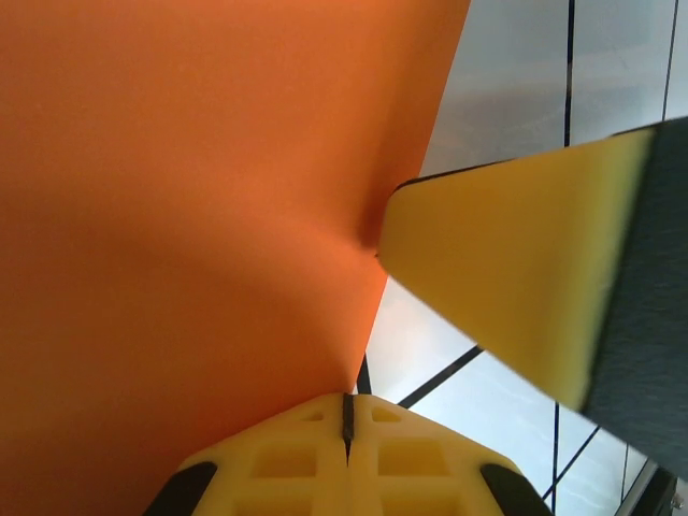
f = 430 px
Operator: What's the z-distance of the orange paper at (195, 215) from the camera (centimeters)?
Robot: 6.8
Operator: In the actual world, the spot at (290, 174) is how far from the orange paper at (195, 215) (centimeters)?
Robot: 1.9
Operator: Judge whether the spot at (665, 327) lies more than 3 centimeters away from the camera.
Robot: Yes.
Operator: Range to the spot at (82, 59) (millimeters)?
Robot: 55
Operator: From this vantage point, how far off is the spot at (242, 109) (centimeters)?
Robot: 7.0
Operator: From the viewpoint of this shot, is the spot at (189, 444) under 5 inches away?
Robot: Yes.
